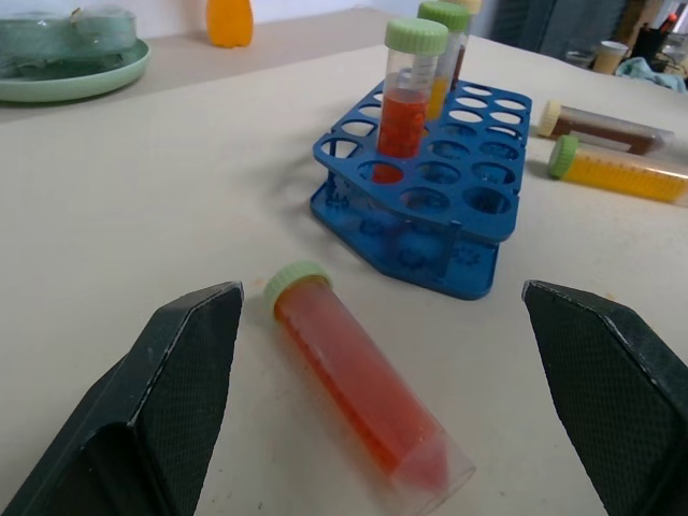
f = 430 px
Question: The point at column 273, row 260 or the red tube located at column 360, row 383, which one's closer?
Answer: The red tube located at column 360, row 383

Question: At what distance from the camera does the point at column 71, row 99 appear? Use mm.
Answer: 394 mm

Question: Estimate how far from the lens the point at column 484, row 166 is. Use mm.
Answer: 275 mm

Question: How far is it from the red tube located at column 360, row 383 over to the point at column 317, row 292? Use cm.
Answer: 4.9 cm

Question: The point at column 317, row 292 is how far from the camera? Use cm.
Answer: 19.7 cm

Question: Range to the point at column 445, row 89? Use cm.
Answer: 31.0 cm

